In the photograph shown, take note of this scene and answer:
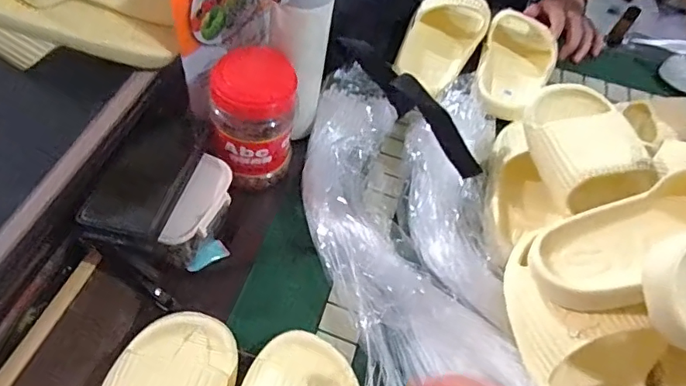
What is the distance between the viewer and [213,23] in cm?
53.9

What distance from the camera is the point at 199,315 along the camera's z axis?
463 millimetres

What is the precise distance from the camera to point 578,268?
466 millimetres

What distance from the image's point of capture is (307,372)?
429 mm

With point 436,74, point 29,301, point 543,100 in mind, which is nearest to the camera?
point 29,301

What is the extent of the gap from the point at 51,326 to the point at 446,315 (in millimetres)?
366

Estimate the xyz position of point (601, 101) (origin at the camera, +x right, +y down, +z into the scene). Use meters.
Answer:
(0.268, -0.096, 0.594)

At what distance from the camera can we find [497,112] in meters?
0.71

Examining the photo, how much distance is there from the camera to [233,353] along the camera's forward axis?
1.482ft

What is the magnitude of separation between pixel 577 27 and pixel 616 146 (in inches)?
13.70

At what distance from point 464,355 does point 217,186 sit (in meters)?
0.27

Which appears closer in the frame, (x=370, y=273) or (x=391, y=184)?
(x=370, y=273)

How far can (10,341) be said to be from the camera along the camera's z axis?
1.398 feet

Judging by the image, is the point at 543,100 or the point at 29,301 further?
the point at 543,100

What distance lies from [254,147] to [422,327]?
240 mm

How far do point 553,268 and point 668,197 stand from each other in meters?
0.11

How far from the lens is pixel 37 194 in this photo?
1.359 feet

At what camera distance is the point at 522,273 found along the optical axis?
49.9cm

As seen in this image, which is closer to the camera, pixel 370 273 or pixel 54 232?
pixel 54 232

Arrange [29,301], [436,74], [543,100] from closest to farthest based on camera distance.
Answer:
[29,301]
[543,100]
[436,74]

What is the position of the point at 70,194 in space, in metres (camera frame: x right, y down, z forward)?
(-0.248, 0.002, 0.445)

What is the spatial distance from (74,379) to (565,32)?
79.1 centimetres

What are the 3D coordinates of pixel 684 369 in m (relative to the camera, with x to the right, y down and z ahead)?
(0.288, 0.151, 0.496)
